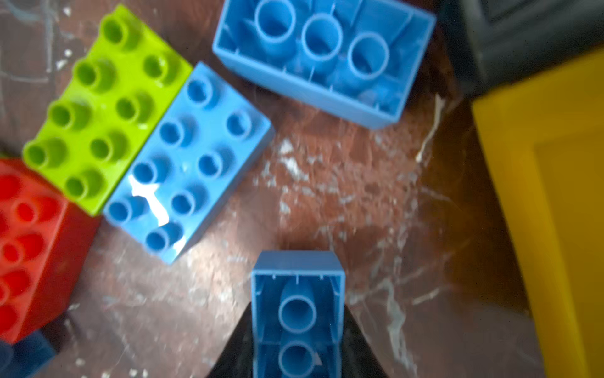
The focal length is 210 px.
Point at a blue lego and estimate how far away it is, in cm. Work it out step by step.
Pixel: (313, 314)
Edge pixels: (251, 297), (343, 297)
Apparent span = 343 − 251 = 92 px
Actual span ≈ 3.3 cm
Depth = focal length × actual span / apparent span = 210 × 3.3 / 92 = 7.5 cm
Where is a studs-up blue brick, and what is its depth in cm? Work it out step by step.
Pixel: (210, 135)
Edge pixels: (135, 238), (240, 94)
Apparent span = √((240 − 135)² + (238 − 94)²) = 178 px
Actual span ≈ 6.3 cm
Depth = focal length × actual span / apparent span = 210 × 6.3 / 178 = 7.4 cm
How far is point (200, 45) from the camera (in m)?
0.091
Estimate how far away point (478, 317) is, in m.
0.102
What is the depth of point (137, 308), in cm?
10.4
